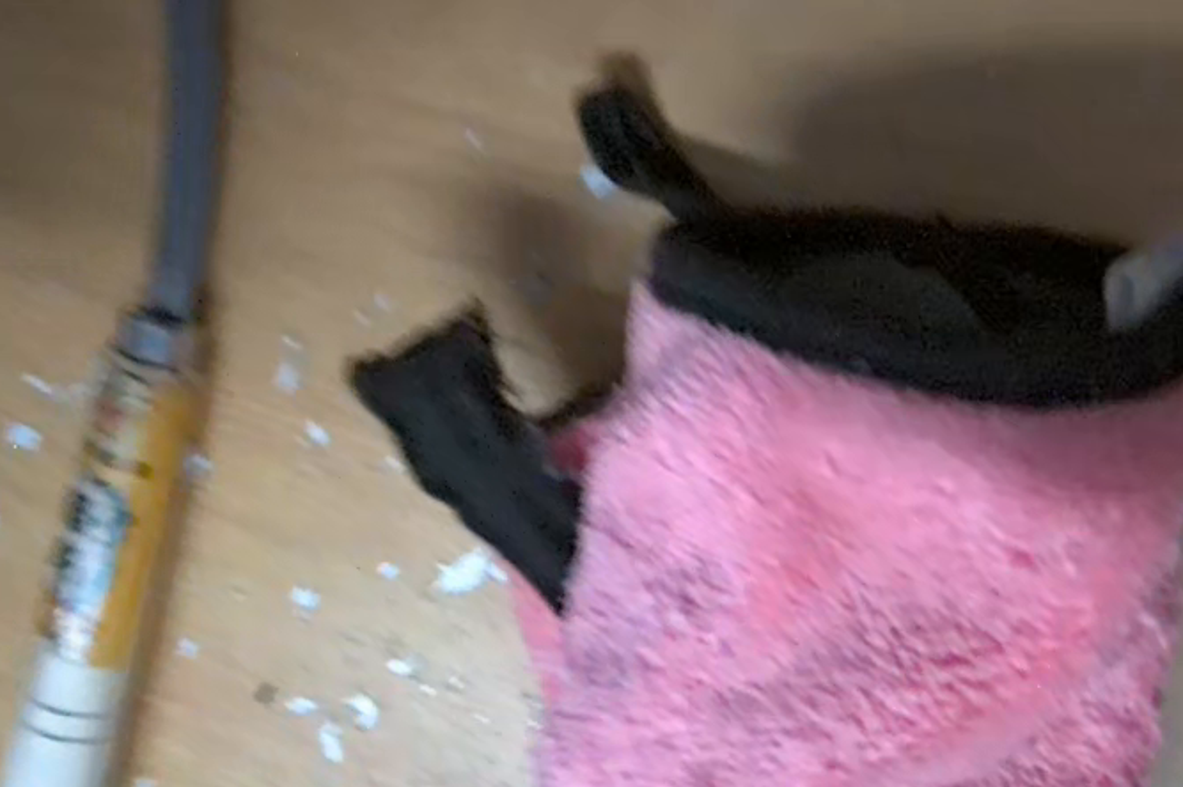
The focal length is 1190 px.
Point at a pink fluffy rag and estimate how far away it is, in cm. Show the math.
Pixel: (857, 653)
Endpoints: (547, 708), (1145, 783)
Size in the image = √((1145 − 547)² + (783 − 708)²) = 603 px
Real size ≈ 8.9 cm
Distance from the camera = focal length × real size / size in the image = 1190 × 8.9 / 603 = 17.6 cm
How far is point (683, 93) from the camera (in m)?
0.224
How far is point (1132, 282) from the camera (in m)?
0.152
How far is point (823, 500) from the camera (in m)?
0.167
